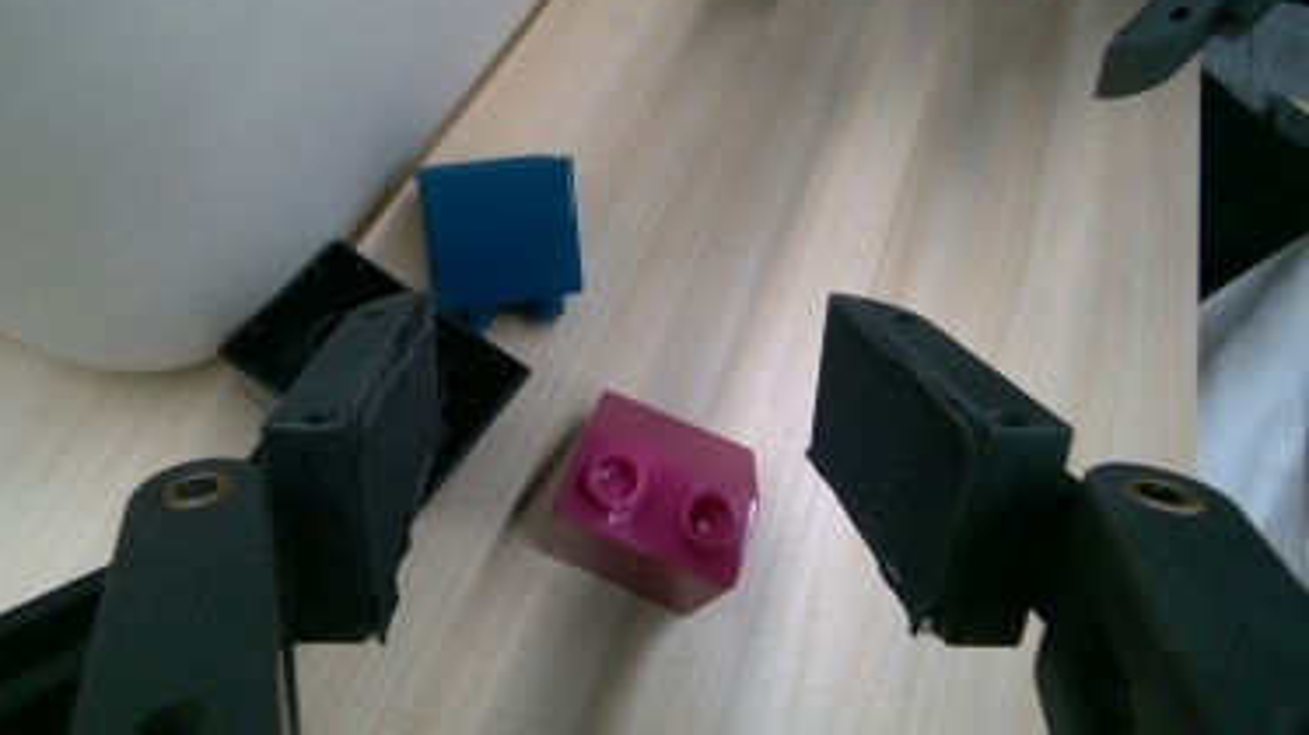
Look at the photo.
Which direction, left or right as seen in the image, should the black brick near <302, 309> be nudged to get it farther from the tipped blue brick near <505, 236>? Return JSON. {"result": "left"}
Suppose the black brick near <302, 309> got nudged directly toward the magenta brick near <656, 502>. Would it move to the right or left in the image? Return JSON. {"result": "right"}
